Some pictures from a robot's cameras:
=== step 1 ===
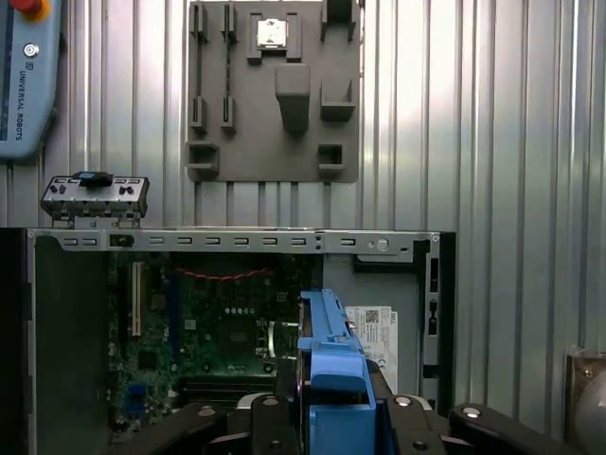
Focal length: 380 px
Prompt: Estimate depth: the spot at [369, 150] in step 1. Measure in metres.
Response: roughly 0.459 m

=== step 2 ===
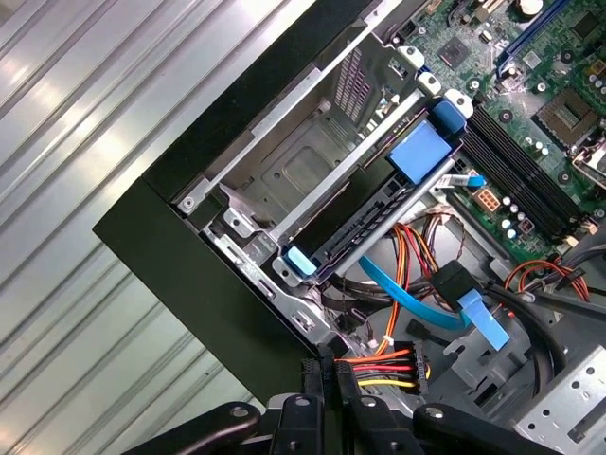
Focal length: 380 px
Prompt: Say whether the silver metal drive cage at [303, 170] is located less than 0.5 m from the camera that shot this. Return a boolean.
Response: true

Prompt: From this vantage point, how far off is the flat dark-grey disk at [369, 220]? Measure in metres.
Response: roughly 0.197 m

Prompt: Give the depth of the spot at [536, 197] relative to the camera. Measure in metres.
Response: roughly 0.322 m

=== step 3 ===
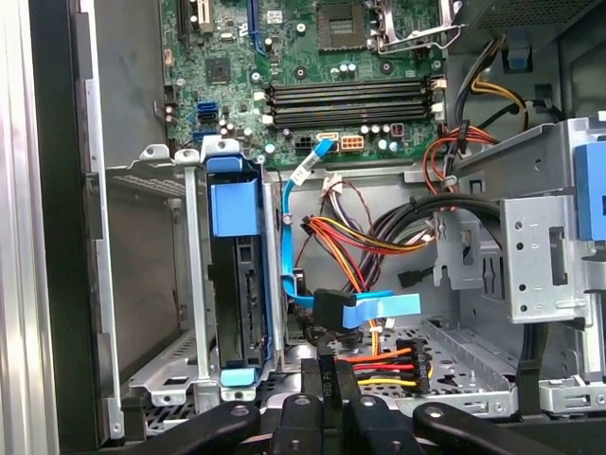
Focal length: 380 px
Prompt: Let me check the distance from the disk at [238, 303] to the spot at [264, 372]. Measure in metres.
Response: roughly 0.040 m

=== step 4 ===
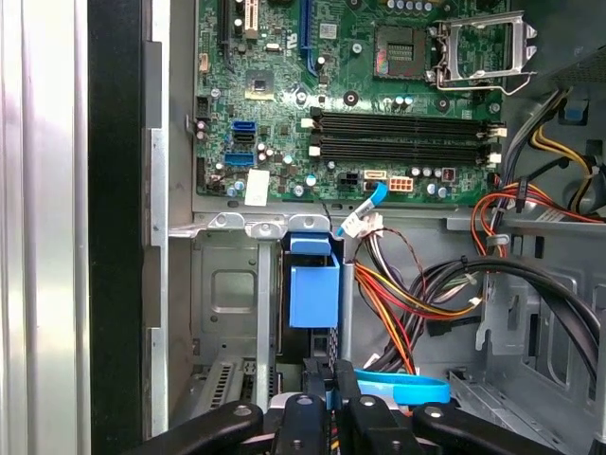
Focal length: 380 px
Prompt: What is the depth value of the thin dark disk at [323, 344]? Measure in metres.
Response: roughly 0.165 m

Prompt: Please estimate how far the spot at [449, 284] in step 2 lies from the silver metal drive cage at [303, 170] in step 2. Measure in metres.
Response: roughly 0.226 m

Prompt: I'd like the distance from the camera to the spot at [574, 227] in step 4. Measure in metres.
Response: roughly 0.220 m

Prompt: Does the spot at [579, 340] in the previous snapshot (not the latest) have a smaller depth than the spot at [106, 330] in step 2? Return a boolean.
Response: true

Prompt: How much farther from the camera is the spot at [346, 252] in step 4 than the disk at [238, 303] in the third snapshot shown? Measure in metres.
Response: 0.121 m

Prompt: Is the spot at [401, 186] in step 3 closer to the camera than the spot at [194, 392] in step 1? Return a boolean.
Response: true

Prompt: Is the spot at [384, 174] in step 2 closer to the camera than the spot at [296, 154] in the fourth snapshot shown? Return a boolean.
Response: true

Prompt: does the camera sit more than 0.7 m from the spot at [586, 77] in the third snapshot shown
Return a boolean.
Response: false

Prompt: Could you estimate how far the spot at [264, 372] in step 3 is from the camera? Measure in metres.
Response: roughly 0.196 m

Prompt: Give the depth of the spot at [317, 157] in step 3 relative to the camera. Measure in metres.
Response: roughly 0.277 m

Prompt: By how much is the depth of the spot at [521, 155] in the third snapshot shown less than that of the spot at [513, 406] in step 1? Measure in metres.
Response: 0.240 m

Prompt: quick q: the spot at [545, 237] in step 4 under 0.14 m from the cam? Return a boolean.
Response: false

